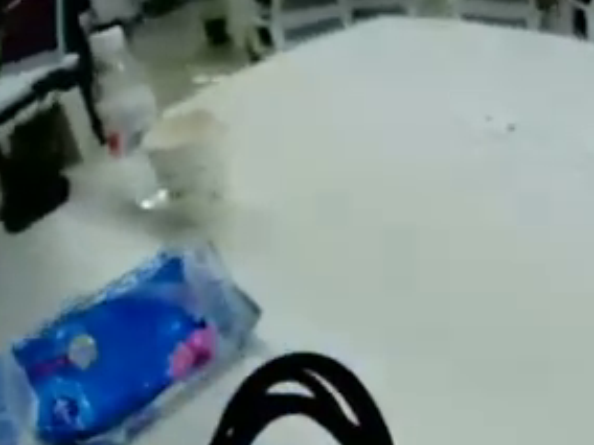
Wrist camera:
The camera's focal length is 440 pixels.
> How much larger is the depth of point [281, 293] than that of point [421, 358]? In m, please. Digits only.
0.063
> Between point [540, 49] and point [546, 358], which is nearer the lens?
point [546, 358]
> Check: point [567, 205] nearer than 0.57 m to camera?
Yes.
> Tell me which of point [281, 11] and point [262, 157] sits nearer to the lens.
point [262, 157]
